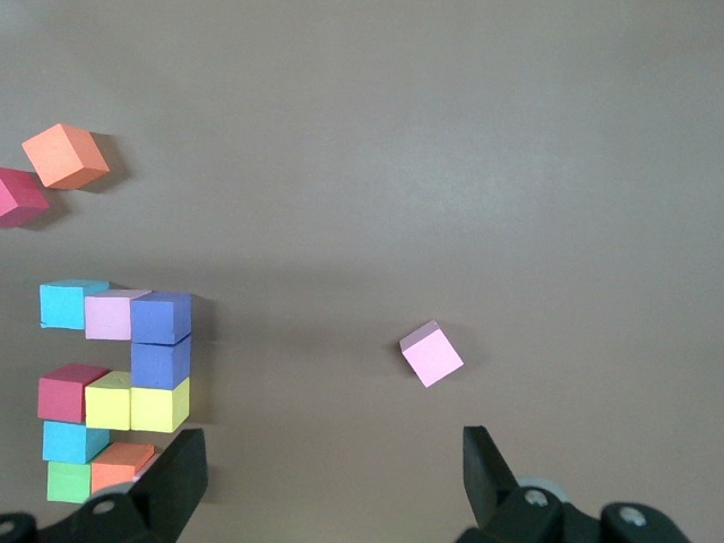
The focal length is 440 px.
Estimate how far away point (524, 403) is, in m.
0.648
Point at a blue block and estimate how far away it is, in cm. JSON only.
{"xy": [71, 444], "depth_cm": 60.8}
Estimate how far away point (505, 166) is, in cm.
60.7
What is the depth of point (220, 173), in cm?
61.8
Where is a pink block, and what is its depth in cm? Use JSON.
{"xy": [428, 351], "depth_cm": 57.8}
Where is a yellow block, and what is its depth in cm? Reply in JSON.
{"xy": [160, 410], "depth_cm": 59.9}
